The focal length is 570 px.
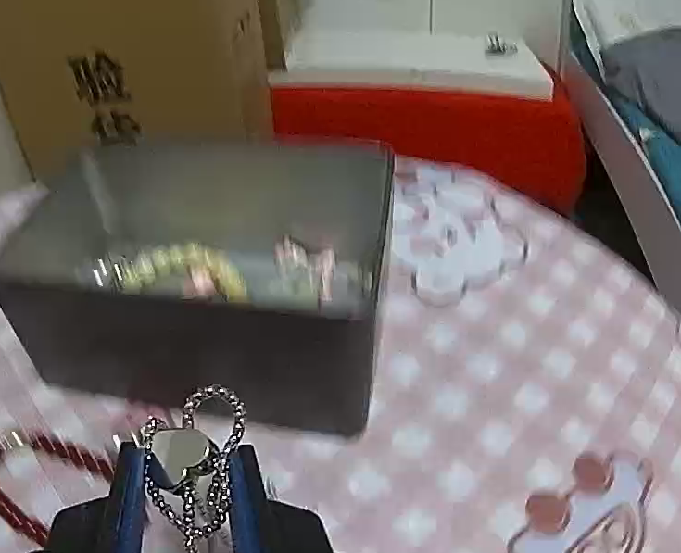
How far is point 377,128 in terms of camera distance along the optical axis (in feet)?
4.266

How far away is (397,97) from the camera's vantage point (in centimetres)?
124.8

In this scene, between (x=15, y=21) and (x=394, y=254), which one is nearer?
(x=394, y=254)

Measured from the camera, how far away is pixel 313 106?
127.1 cm

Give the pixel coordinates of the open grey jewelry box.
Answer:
[204, 292]

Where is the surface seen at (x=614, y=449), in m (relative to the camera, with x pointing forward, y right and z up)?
(0.204, 0.114, -0.064)

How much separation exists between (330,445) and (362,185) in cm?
10.6

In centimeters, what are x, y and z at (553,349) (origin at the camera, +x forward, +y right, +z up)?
(23.9, 9.5, -3.0)

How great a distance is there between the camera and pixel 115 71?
2.867 feet

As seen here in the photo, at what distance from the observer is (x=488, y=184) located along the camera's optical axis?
32.3 centimetres

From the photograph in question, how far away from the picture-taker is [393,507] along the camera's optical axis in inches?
7.42

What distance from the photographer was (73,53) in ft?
2.773

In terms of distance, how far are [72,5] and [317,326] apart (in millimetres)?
870

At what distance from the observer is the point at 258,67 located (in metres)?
1.113

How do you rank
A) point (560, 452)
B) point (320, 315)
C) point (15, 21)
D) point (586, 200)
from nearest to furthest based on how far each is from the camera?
point (320, 315), point (560, 452), point (15, 21), point (586, 200)

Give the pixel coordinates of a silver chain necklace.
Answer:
[199, 486]

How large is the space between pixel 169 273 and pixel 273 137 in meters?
1.070

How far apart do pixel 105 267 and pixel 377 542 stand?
7.19 inches

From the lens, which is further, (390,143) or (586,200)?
(586,200)
